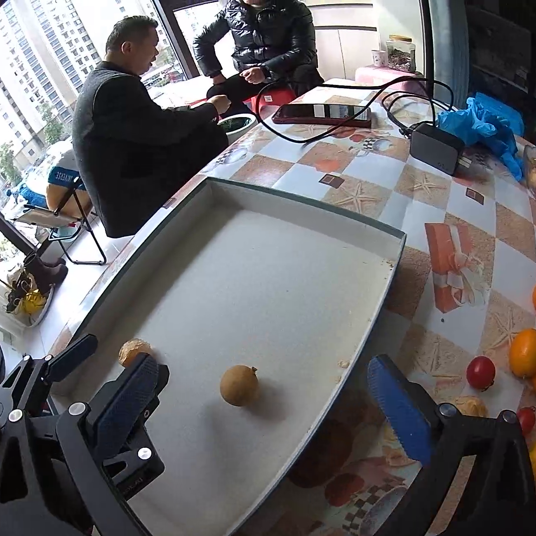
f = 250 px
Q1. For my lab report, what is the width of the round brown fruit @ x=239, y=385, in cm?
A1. Around 2.5 cm across.

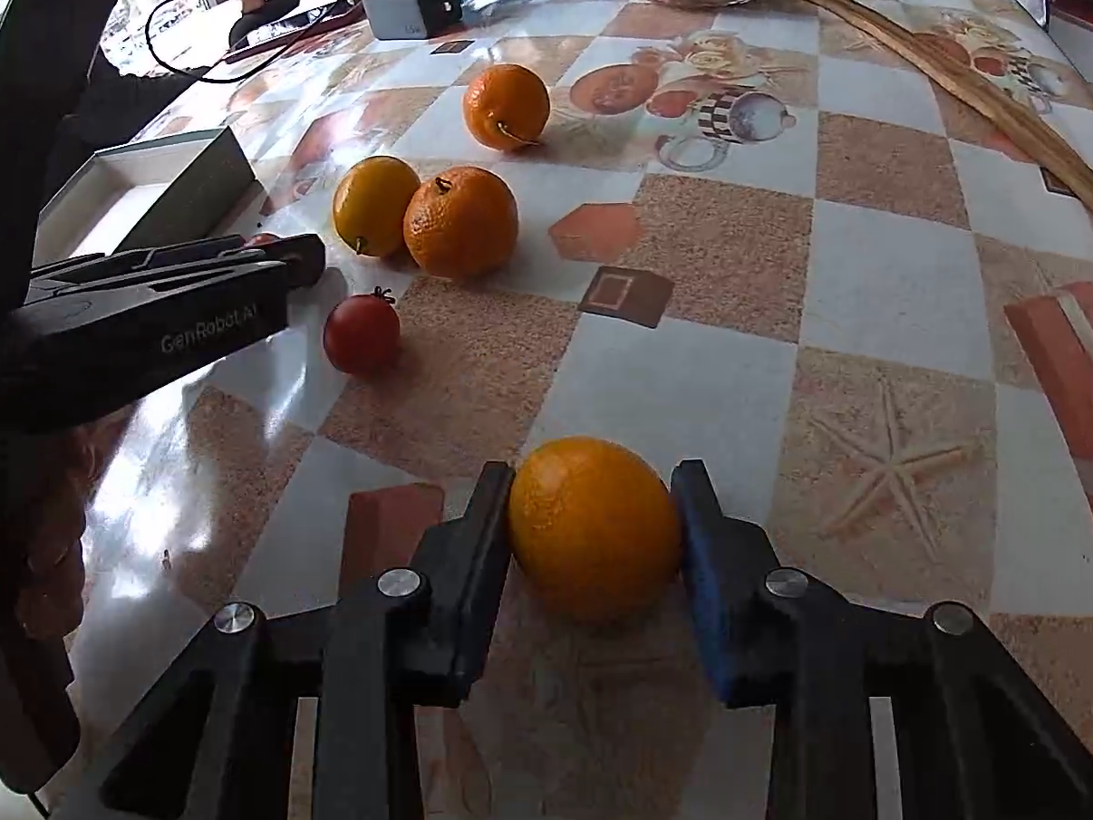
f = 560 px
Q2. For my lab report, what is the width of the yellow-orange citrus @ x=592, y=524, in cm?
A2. Around 3.1 cm across.

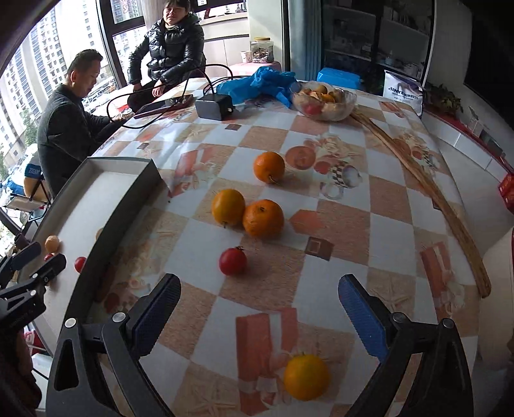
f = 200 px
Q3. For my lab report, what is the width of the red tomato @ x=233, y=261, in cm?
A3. Around 2.5 cm across.

